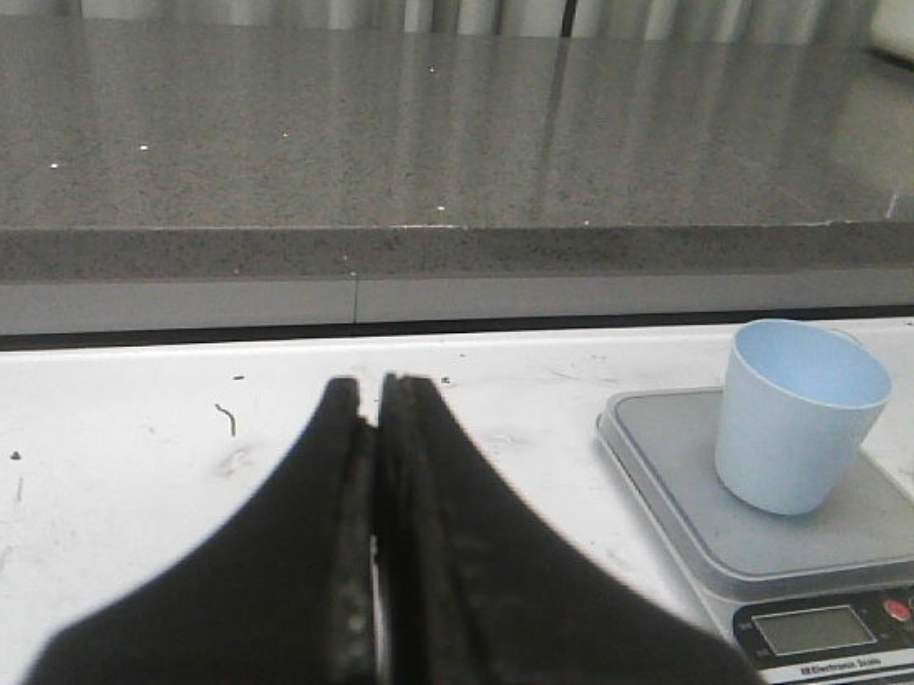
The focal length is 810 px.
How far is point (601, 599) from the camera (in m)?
0.07
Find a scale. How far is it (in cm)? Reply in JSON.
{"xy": [808, 592], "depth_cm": 40.4}
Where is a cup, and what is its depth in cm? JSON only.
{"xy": [820, 423], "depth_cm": 38.9}
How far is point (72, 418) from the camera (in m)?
0.52
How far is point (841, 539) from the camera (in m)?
0.42
